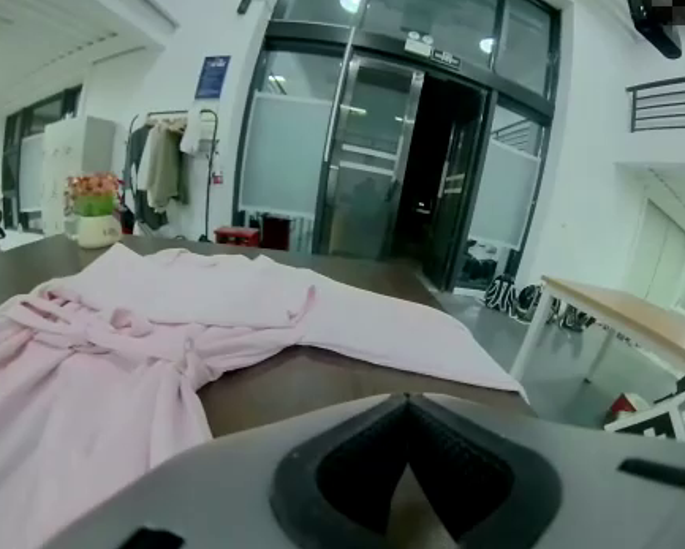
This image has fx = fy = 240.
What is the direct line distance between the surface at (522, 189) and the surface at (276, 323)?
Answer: About 3237 mm.
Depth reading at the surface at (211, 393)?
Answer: About 193 mm.
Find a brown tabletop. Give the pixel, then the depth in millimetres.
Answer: (317, 382), 224 mm
